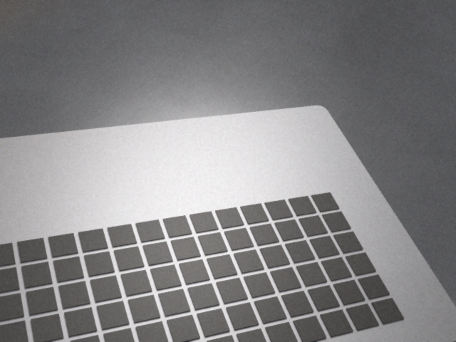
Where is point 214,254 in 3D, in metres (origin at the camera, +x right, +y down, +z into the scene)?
(-0.009, 0.055, 0.433)

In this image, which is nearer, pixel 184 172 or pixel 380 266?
pixel 380 266

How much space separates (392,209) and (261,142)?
0.114 metres

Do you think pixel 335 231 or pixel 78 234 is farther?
pixel 335 231

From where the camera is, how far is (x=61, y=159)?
469 millimetres

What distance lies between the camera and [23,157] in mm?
463

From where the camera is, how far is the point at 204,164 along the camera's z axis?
490 millimetres

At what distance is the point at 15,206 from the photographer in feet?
1.417

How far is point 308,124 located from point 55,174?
210 mm

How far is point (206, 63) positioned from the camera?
59.8 centimetres

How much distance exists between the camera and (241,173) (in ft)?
1.608

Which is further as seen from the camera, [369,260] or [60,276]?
[369,260]

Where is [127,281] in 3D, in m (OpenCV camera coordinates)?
(-0.062, 0.068, 0.406)

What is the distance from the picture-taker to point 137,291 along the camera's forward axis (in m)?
0.402

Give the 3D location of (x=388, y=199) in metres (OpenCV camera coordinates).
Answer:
(0.126, 0.023, 0.515)

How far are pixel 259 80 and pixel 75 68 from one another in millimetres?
163

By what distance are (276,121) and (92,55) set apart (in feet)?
0.569

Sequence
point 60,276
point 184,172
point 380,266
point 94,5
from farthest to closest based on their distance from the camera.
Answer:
point 94,5 > point 184,172 > point 380,266 > point 60,276

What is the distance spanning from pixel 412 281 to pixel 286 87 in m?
0.222

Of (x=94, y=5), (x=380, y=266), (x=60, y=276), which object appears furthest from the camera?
(x=94, y=5)

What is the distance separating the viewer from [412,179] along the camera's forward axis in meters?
0.537

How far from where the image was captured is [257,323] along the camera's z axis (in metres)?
0.401

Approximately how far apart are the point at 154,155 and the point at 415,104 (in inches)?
10.41
